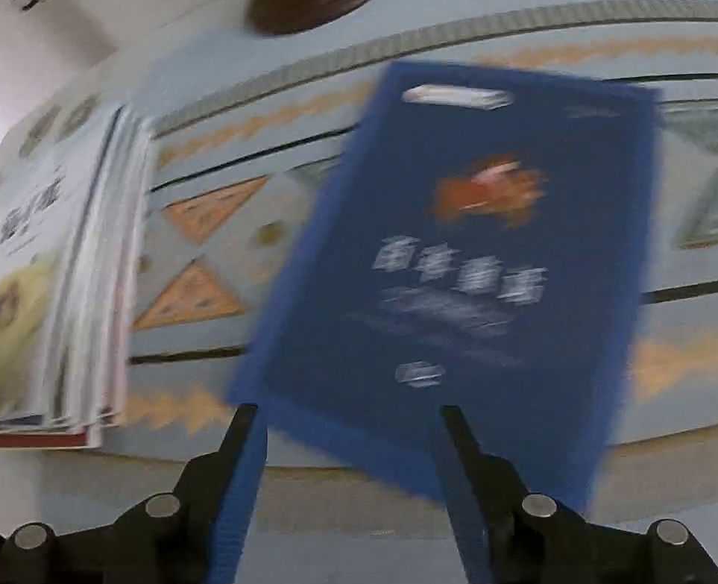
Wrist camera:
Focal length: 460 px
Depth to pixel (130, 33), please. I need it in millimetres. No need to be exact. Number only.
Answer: 463
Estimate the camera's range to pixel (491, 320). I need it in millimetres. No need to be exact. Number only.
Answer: 181
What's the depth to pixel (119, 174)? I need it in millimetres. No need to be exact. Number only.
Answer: 271
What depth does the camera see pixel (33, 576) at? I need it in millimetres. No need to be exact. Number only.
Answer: 50
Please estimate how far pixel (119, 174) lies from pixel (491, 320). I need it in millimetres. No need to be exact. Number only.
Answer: 249
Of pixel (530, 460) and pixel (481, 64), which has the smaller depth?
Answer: pixel (530, 460)
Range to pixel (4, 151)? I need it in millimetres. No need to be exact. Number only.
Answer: 538
